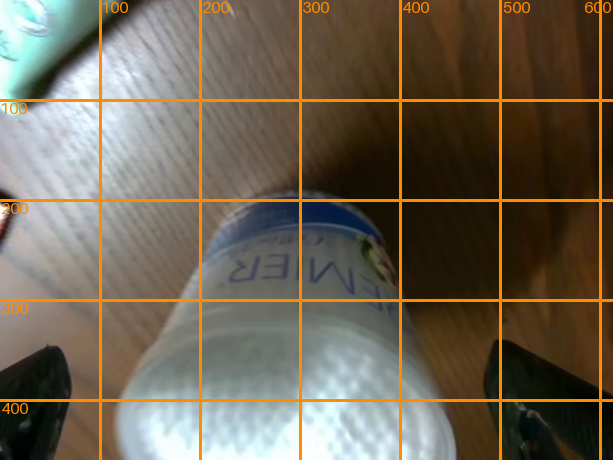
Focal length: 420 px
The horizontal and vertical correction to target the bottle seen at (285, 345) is 3 millimetres to the right and 17 millimetres up.
